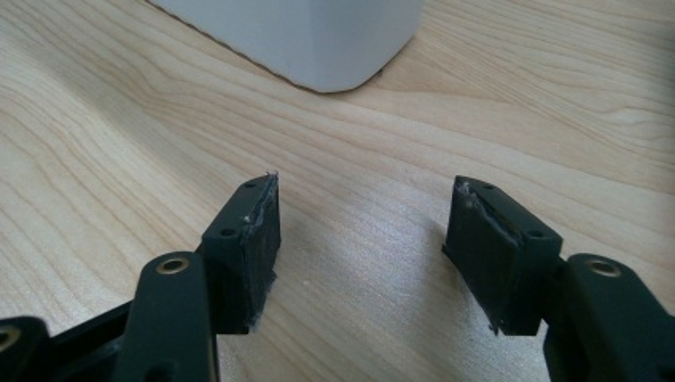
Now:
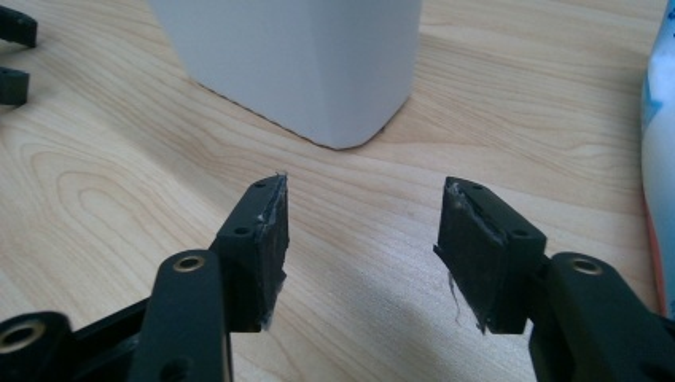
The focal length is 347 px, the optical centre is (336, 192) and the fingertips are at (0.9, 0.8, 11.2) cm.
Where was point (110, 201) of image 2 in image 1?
[5, 142]
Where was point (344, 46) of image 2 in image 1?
out of view
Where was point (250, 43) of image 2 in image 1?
out of view
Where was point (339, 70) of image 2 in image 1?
out of view
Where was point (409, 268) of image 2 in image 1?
[411, 251]
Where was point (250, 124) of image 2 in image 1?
[209, 55]
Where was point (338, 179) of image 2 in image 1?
[321, 131]
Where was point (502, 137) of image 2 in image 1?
[527, 93]
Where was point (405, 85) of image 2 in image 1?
[409, 23]
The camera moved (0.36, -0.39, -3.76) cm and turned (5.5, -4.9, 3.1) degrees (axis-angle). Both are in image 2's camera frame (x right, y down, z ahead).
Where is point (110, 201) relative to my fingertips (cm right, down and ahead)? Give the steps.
In image 1: (5, 142)
Lens distortion: small
With the camera's turn undone = (5, 142) rotated by (-5.5, 4.9, -3.1) degrees = (58, 194)
Shift in x = 58 − 110 = -52 px
Pixels from centre = 58 − 336 = -278 px
Depth = (focal length × move right − pixels from centre × move ahead) / shift = (347 × 0.36 − (-278) × (-3.76)) / (-52) = (124.92 − 1045.28) / (-52) = -920.36 / (-52) = 17.7 cm
Right of the camera = (x − centre x) × depth / focal length = (110 − 336) × 17.7 / 347 = -11.5 cm
Down from the camera = (y − centre y) × depth / focal length = (201 − 192) × 17.7 / 347 = 0.5 cm
Offset = (right, down, depth) − fingertips = (-11.5, 0.5, 17.7) − (0.9, 0.8, 11.2) = (-12.4, -0.3, 6.5) cm
Is that point where the fingertips would close? no
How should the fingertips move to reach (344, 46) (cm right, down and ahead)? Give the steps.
In image 1: out of view, so can't triangulate
Depth ≈ 12.7 cm
Right of the camera = (x − centre x) × depth / focal length = (344 − 336) × 12.7 / 347 = 0.3 cm
Down from the camera = (y − centre y) × depth / focal length = (46 − 192) × 12.7 / 347 = -5.3 cm
Offset = (right, down, depth) − fingertips = (0.3, -5.3, 12.7) − (0.9, 0.8, 11.2) = (-0.6, -6.1, 1.5) cm
Is that point where the fingertips would close? no
